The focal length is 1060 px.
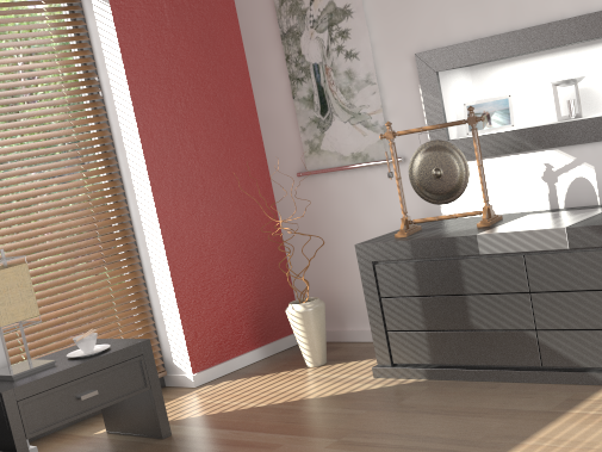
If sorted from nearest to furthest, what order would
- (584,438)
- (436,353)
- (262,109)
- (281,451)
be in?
(584,438)
(281,451)
(436,353)
(262,109)

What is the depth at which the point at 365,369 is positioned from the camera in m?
4.88

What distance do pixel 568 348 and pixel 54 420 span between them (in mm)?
1984

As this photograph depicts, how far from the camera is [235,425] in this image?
4374 mm

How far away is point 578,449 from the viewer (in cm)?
329

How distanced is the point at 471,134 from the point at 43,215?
1991mm

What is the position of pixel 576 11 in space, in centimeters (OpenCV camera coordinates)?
(111, -86, 431)

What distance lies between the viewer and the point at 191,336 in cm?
523

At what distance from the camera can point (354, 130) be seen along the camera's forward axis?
5.21 metres

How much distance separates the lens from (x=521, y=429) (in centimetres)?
359

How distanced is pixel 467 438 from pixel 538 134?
1508 mm

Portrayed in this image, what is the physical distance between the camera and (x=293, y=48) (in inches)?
211

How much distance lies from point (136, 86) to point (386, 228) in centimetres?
138

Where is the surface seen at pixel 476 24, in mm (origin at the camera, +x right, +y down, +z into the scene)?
(763, -872, 4643)

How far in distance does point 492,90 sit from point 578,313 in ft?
4.59

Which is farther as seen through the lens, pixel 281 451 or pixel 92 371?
pixel 92 371

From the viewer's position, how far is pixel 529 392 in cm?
399

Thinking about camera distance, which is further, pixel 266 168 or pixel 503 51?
pixel 266 168

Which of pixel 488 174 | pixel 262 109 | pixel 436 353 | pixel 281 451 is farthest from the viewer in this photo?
pixel 262 109

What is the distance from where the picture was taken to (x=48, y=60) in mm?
5058

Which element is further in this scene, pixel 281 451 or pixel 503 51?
pixel 503 51

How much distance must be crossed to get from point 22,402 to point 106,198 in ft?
4.81

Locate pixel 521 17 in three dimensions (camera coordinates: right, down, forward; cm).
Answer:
(93, -87, 448)
